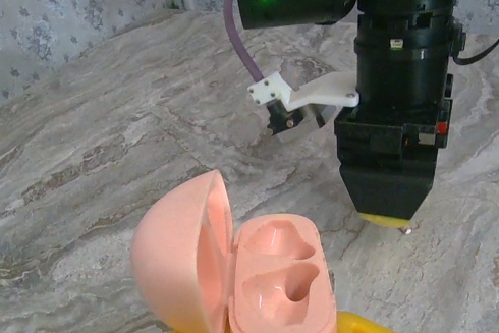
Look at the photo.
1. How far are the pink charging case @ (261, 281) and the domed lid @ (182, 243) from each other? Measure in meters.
0.019
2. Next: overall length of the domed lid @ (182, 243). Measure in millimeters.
29
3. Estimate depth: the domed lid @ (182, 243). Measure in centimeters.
6.8
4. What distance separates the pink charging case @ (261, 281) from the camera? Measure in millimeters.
79
